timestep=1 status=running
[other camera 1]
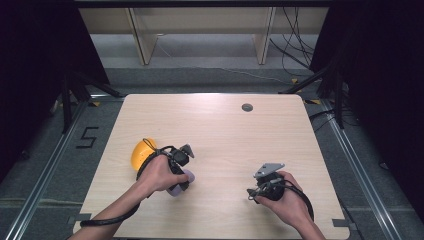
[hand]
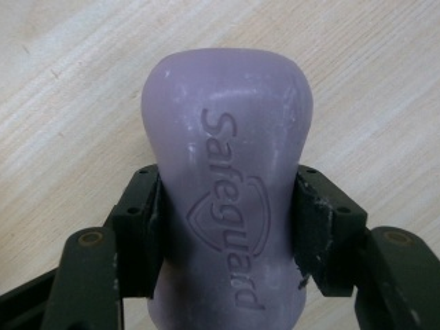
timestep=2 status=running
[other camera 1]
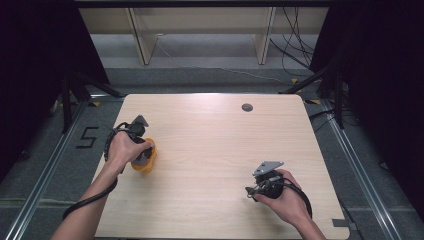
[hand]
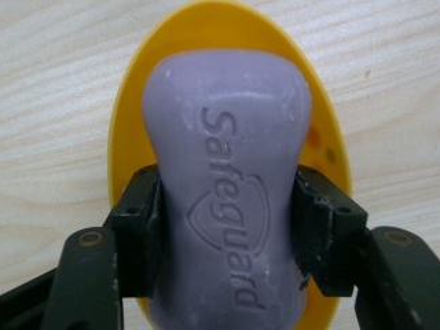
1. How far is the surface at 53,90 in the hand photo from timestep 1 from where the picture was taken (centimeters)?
The camera is 12 centimetres from the surface at 53,90 in the hand photo from timestep 1.
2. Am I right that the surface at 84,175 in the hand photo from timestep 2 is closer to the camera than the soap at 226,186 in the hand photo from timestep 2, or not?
no
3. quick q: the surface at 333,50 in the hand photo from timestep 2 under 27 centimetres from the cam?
yes
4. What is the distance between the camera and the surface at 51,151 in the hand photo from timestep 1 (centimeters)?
Looks like 13 centimetres.
